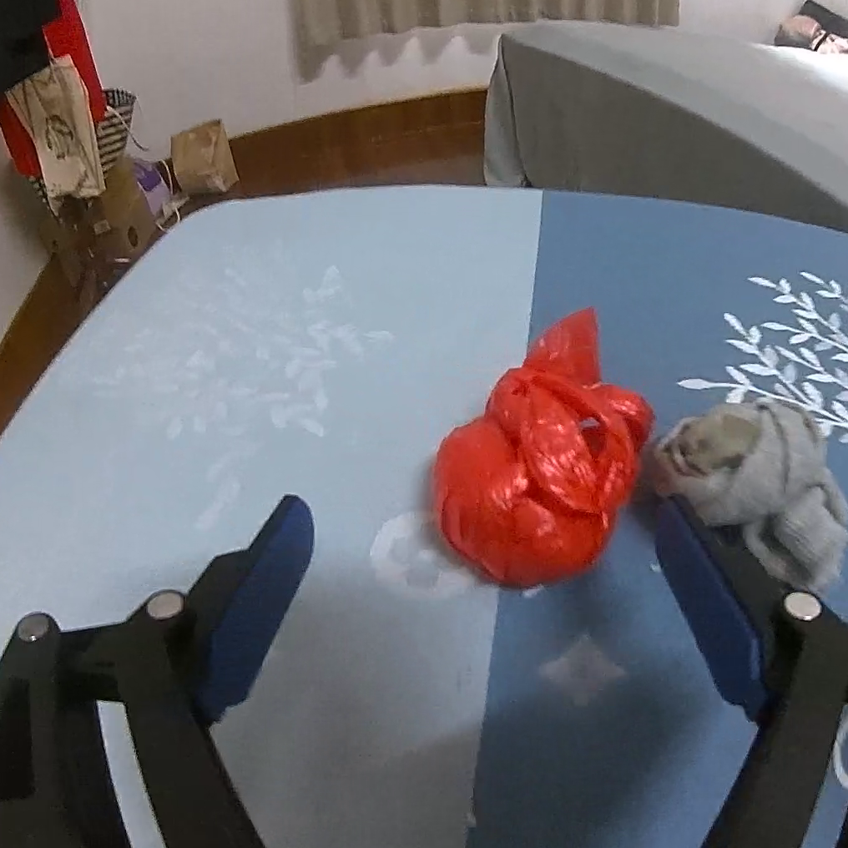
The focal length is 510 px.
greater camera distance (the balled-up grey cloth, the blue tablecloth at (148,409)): the blue tablecloth
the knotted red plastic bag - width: 6.8 cm
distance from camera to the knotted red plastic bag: 12.7 cm
